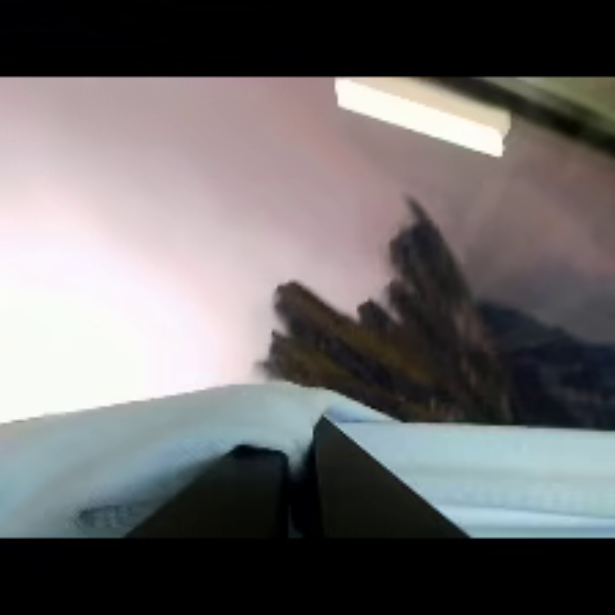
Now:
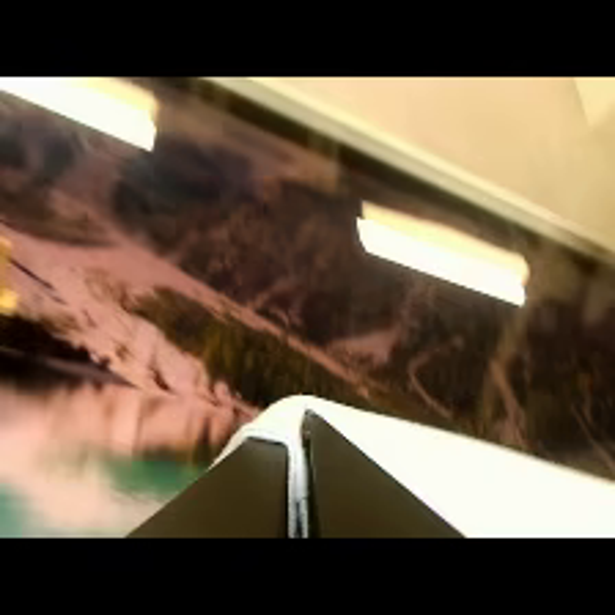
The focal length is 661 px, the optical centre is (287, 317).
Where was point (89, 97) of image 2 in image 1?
out of view
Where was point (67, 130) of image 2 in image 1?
out of view
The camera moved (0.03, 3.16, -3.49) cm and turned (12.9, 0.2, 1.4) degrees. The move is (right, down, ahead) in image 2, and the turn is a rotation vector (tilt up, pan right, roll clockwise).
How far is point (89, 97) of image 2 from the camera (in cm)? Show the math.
Same point in image 1: out of view, so can't triangulate
Estimated depth ≈ 82.3 cm
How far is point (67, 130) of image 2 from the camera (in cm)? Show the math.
Same point in image 1: out of view, so can't triangulate
Estimated depth ≈ 77.0 cm
